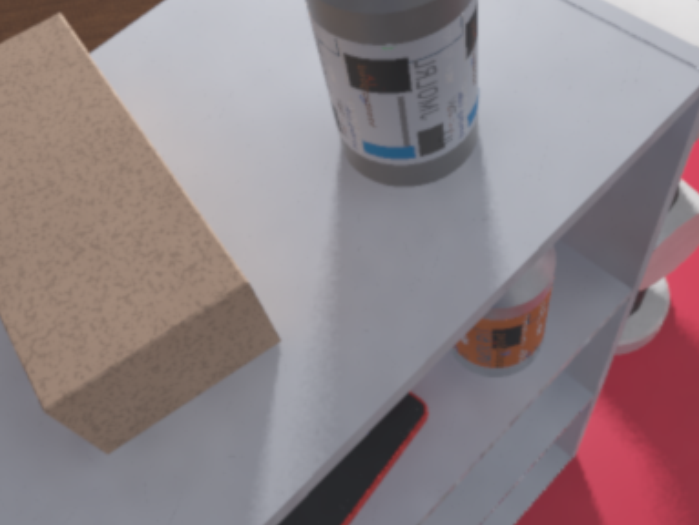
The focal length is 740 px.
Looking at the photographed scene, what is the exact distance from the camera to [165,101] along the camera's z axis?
1.177ft

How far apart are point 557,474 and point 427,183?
0.598m

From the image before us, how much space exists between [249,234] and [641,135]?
168 millimetres

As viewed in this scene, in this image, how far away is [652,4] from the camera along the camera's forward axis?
1.572ft

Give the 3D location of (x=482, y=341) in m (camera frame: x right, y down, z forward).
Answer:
(0.076, 0.045, 0.422)

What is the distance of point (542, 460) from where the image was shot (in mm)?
808

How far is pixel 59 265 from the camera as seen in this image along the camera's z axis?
0.849ft

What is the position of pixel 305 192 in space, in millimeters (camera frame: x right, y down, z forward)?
(-18, -30, 318)

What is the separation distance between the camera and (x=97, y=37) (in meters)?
2.725

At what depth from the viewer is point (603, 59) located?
33.1 cm

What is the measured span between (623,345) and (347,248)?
63.5cm

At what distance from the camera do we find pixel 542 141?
313 millimetres

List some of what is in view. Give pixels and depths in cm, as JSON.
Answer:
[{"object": "bottle", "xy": [395, 17], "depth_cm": 23.7}, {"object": "box", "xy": [84, 237], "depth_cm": 26.3}]

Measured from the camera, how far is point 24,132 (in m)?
0.295
